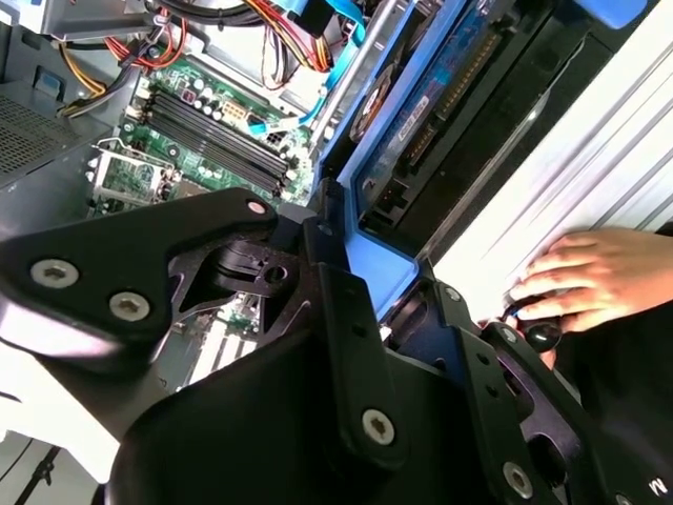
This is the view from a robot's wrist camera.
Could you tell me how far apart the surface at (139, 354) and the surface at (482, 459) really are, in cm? ~5.9 cm
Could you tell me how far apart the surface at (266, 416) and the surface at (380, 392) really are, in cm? ~1.9 cm
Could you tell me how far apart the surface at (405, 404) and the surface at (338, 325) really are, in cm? ~2.0 cm
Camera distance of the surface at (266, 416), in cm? 6.6 cm.
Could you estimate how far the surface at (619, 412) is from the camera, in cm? It's 56.7 cm away.
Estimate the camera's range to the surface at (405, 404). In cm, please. 8.0 cm from the camera.
